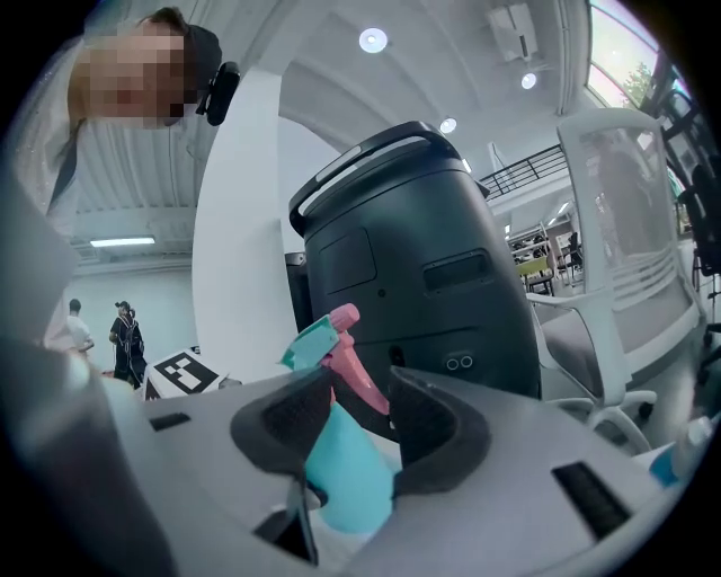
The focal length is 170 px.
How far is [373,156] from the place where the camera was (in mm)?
359

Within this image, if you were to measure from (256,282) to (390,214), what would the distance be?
0.36 meters

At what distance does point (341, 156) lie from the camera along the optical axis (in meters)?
0.32

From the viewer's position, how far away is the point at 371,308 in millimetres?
353

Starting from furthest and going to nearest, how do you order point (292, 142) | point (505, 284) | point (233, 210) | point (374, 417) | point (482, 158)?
point (482, 158) > point (292, 142) > point (233, 210) > point (374, 417) > point (505, 284)

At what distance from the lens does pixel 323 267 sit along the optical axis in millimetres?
432

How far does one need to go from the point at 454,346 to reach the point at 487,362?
6.7cm

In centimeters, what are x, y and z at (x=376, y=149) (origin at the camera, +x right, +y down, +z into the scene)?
(3.5, -28.0, 29.0)

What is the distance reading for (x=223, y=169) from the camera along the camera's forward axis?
0.36 meters

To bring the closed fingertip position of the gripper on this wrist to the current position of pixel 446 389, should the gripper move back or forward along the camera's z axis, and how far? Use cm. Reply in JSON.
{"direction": "back", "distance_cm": 3.6}

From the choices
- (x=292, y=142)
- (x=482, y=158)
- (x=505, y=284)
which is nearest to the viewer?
(x=505, y=284)

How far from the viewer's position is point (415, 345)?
30.5 centimetres

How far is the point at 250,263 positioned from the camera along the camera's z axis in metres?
0.39

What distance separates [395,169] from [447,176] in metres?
0.11

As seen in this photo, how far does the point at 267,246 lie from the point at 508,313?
1.876 ft

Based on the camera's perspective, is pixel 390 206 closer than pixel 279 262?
Yes

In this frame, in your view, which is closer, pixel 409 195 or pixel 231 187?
pixel 409 195

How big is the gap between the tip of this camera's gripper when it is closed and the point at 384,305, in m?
0.24

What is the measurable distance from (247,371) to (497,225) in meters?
0.62

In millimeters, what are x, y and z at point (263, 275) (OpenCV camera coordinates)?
(-250, -29, 405)

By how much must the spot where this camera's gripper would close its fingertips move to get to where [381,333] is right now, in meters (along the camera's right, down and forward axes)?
(0.052, 0.043, 0.235)

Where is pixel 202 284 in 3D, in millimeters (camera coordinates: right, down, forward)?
(-348, -5, 297)

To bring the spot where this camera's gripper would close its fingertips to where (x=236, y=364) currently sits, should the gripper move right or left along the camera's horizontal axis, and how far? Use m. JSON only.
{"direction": "left", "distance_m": 0.266}

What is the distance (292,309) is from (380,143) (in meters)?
0.44

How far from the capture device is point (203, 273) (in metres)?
0.30

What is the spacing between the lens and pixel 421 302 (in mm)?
301

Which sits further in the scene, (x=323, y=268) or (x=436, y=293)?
(x=323, y=268)
